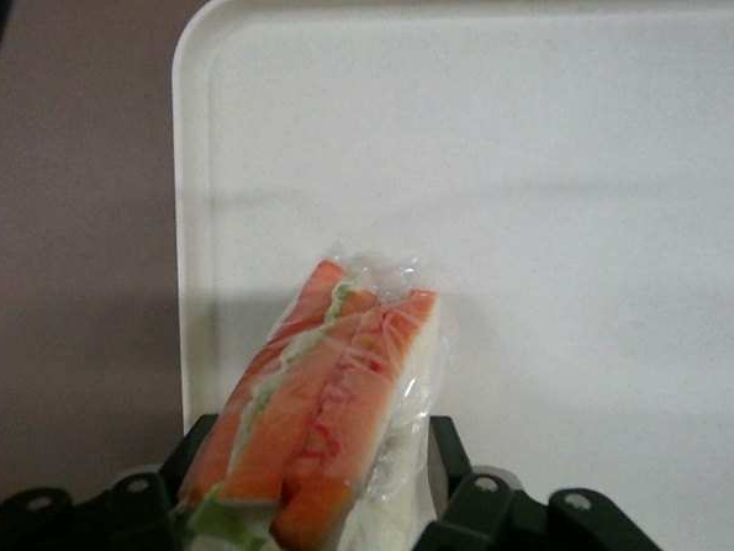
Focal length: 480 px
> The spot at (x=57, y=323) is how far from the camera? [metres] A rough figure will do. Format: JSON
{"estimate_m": 0.22}
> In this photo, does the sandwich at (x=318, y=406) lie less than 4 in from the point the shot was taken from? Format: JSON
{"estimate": false}
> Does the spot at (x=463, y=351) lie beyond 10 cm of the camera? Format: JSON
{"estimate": true}
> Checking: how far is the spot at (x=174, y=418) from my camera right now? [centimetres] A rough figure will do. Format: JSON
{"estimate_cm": 22}
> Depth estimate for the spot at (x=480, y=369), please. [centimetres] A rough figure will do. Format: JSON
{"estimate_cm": 20}
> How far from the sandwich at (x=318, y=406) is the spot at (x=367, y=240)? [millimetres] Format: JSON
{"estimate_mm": 87}
